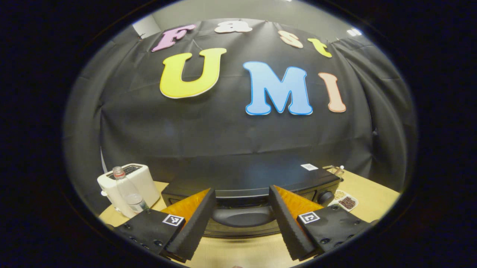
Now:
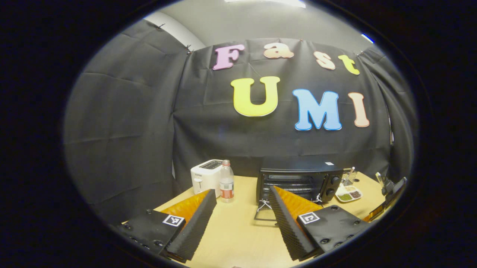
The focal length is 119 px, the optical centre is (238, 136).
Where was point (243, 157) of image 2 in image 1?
[173, 159]
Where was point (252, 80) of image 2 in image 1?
[189, 55]
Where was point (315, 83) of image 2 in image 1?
[276, 58]
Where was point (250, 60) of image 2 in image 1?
[196, 36]
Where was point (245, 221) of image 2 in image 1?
out of view
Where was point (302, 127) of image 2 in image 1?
[256, 110]
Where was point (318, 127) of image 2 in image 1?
[280, 110]
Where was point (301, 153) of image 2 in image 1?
[257, 149]
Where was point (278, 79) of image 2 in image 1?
[224, 50]
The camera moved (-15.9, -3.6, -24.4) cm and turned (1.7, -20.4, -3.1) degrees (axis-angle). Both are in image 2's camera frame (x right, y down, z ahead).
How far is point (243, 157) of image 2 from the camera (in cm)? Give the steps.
Match in image 1: (173, 159)
Lens distortion: too large to triangulate
Depth by eye ≈ 80.4 cm
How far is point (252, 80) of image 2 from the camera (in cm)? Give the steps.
Match in image 1: (189, 55)
Lens distortion: too large to triangulate
Depth by eye ≈ 78.7 cm
